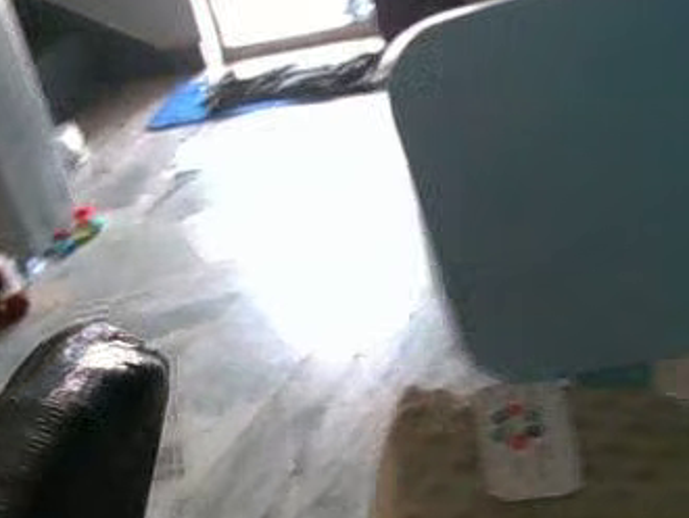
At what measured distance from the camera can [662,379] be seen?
1.470 feet

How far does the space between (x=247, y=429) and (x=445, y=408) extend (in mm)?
809

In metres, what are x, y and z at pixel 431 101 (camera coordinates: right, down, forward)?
(0.040, -0.071, 0.396)

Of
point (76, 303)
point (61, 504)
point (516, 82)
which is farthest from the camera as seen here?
point (76, 303)

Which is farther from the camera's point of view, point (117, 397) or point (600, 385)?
point (600, 385)

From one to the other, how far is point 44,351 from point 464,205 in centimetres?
33.2

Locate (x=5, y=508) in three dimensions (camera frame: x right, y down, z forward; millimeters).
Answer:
(-26, 19, 65)

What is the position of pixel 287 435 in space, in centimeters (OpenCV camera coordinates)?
(-7.7, 24.5, 116.8)

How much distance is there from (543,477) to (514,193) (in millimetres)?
135

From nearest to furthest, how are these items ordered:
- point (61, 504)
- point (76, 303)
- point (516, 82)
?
point (61, 504)
point (516, 82)
point (76, 303)

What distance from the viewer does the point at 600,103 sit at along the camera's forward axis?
1.290 ft

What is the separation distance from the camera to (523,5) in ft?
1.255

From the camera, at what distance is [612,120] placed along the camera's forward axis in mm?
395

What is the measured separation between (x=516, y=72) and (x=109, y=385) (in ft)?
1.099

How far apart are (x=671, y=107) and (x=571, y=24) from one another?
61 mm

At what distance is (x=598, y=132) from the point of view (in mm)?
397

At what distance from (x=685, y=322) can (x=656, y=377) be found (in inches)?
1.47

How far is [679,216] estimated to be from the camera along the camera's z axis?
40.9cm

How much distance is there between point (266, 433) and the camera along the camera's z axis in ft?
3.879

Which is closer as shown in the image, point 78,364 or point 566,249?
point 78,364

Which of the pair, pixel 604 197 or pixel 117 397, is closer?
pixel 117 397

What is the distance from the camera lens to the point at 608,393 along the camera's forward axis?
0.430 metres

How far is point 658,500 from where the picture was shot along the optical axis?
0.384 meters
